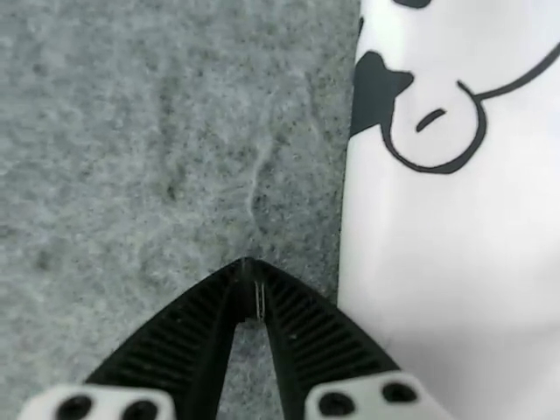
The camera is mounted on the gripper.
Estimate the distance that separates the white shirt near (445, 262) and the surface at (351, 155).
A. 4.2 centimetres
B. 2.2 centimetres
A. 4.2 centimetres
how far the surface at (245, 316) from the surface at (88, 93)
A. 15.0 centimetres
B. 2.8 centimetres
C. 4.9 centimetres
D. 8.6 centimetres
D. 8.6 centimetres
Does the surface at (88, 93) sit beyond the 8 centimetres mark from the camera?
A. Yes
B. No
A. Yes
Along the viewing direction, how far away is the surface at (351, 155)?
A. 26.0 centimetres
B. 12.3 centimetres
B. 12.3 centimetres
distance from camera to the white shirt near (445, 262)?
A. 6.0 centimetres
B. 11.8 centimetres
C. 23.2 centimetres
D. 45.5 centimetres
B. 11.8 centimetres
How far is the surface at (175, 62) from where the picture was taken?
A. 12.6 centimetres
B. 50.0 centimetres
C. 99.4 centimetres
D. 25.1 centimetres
A. 12.6 centimetres
